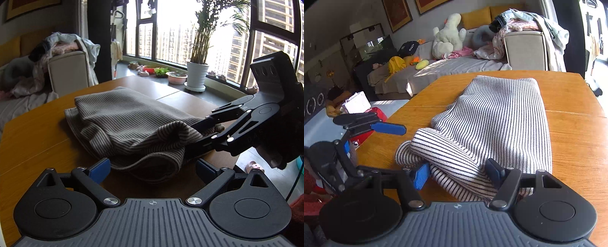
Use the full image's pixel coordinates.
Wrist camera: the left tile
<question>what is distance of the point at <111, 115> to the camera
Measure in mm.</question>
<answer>259 millimetres</answer>
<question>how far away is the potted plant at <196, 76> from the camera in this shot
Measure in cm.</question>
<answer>177.8 centimetres</answer>
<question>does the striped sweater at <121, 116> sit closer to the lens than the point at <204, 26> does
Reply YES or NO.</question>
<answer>YES</answer>
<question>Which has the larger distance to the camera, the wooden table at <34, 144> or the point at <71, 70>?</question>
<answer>The point at <71, 70></answer>
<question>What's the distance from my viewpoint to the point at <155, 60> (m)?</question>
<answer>2.872 metres</answer>
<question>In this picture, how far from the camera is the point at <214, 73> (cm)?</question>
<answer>194.0 centimetres</answer>
